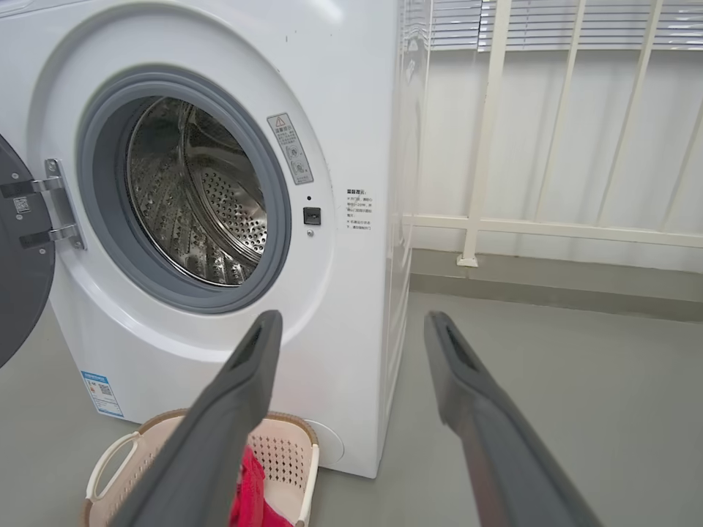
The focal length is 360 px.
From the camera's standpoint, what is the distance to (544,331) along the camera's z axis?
3.441 ft

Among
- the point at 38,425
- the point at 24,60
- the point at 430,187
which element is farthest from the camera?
the point at 430,187

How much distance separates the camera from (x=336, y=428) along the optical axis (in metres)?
0.548

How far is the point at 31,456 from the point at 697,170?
1871 millimetres

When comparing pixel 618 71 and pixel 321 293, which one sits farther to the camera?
pixel 618 71

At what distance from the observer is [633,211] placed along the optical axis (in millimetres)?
1208

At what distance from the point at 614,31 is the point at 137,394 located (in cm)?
153.1

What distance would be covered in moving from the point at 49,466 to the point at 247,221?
62.6 cm

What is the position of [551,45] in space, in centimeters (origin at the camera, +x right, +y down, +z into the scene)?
(60.0, -65.7, 113.0)

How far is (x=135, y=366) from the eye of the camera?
1.997 feet

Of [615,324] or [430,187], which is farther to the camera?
[430,187]

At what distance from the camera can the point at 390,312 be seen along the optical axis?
0.511 meters

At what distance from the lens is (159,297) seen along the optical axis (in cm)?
56.1

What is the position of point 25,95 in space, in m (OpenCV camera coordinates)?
(-0.431, -0.224, 0.463)

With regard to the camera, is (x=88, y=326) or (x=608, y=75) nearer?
(x=88, y=326)

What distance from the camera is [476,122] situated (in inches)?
51.09

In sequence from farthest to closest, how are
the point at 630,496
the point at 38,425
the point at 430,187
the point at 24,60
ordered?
the point at 430,187
the point at 38,425
the point at 630,496
the point at 24,60

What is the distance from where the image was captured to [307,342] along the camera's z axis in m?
0.496

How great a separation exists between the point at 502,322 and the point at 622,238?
0.515 m

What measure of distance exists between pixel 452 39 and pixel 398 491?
4.234 feet

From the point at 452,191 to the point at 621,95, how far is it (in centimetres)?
56.6

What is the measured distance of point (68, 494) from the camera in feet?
1.831

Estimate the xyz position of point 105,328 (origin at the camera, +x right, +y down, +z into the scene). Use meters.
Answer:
(-0.425, 0.111, 0.593)
